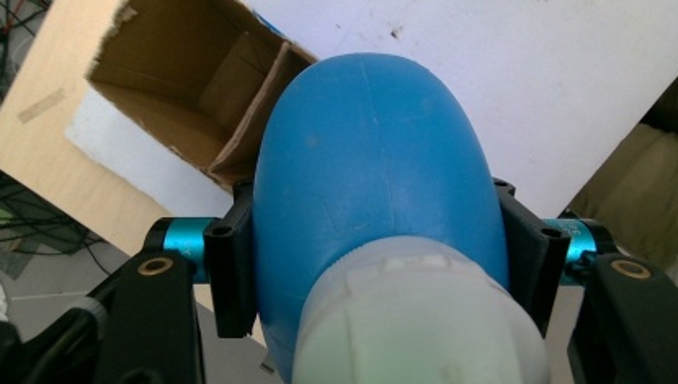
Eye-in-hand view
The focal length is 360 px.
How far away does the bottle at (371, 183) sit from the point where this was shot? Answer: 3 in
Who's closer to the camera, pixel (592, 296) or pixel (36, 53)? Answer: pixel (592, 296)
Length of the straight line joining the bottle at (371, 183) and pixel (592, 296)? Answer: 2 in
